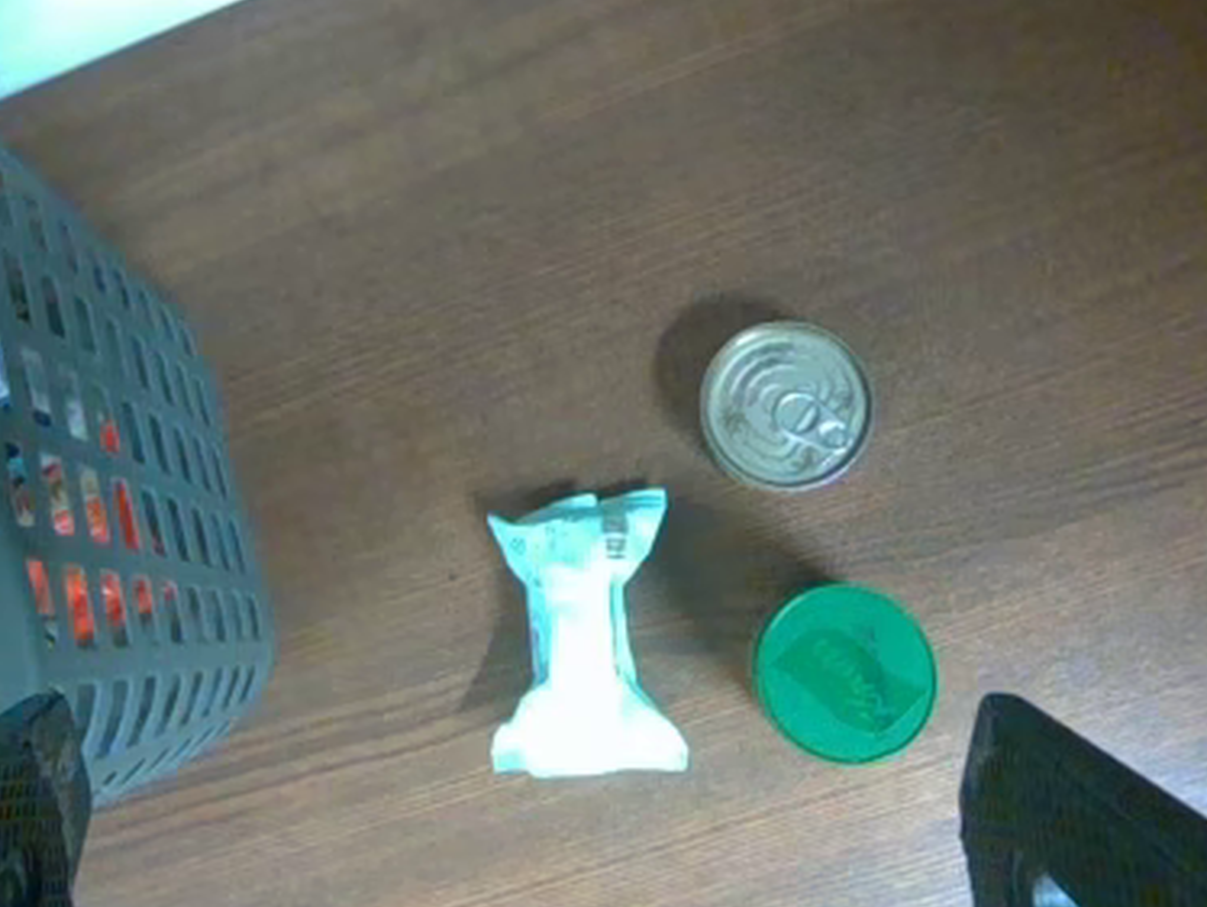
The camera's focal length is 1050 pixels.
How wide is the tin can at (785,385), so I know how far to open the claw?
0.073 m

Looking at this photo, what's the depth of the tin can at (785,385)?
0.467 m

